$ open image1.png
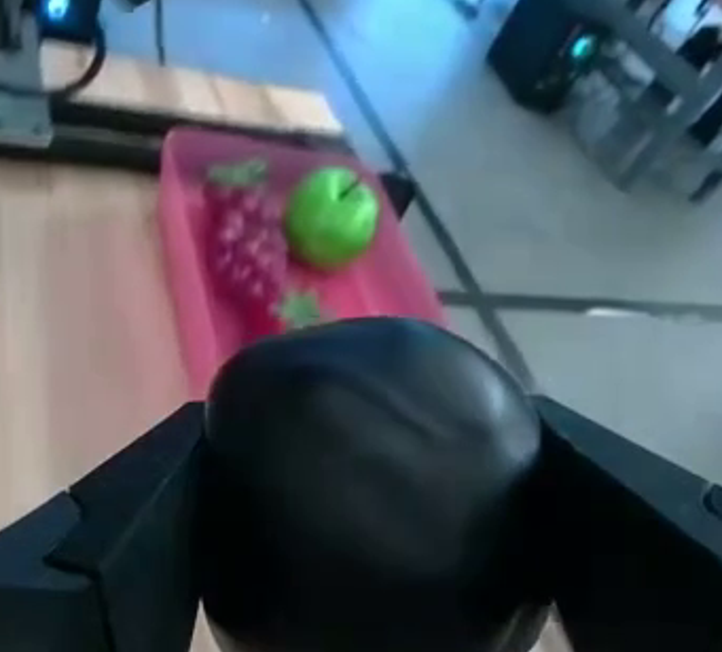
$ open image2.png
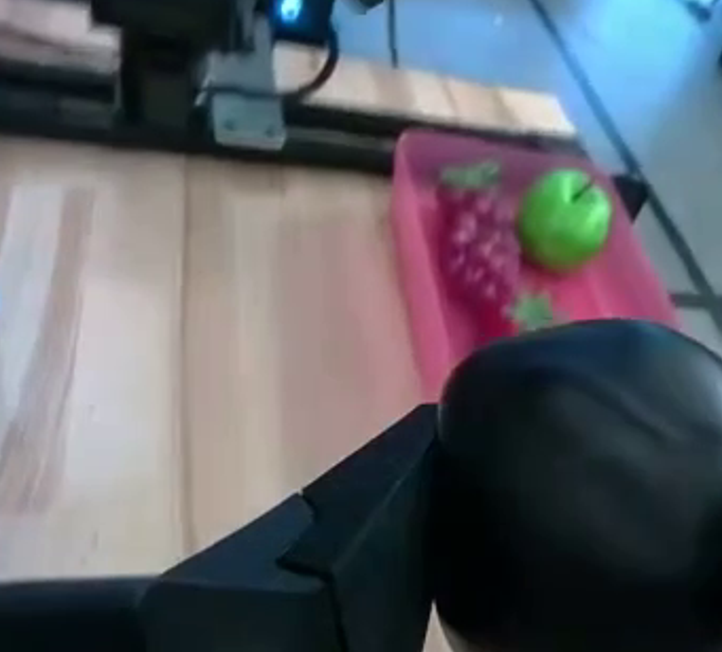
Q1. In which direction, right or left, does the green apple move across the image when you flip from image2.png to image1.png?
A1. left

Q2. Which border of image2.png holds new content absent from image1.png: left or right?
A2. left

